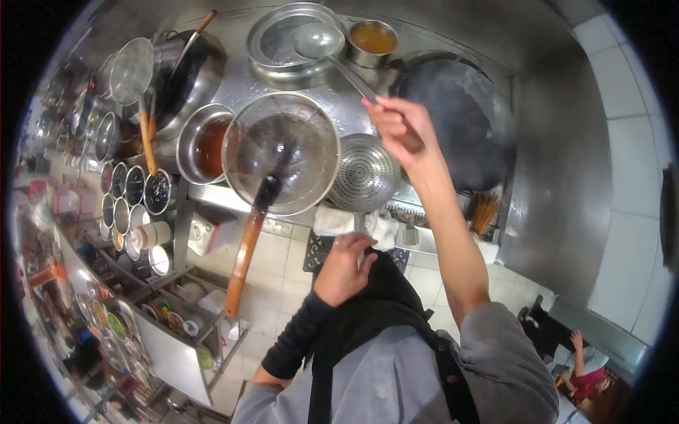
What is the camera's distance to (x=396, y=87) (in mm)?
570

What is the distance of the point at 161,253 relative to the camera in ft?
2.01

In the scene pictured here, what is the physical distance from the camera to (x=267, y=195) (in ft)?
1.66

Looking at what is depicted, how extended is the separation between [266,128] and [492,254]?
0.91m

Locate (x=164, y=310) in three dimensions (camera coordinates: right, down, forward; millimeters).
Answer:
(-1191, 613, 952)

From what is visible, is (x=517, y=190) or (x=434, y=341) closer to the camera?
(x=434, y=341)

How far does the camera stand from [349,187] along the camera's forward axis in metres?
0.70

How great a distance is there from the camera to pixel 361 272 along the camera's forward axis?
380 mm

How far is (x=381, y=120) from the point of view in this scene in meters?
0.29

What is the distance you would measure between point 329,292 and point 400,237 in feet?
1.33

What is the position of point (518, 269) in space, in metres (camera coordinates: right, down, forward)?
(0.740, 0.222, 0.696)

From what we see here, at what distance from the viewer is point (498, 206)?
0.77 meters

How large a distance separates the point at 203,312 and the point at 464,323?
1.49 m

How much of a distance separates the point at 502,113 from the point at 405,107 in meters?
0.61

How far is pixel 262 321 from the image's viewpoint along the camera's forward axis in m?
1.58

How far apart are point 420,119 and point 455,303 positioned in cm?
31.4

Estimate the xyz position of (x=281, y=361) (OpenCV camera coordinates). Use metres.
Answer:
(-0.121, 0.270, 0.329)

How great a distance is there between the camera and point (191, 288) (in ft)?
4.10

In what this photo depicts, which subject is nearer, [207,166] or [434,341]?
[434,341]

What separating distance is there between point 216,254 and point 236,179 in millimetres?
1257
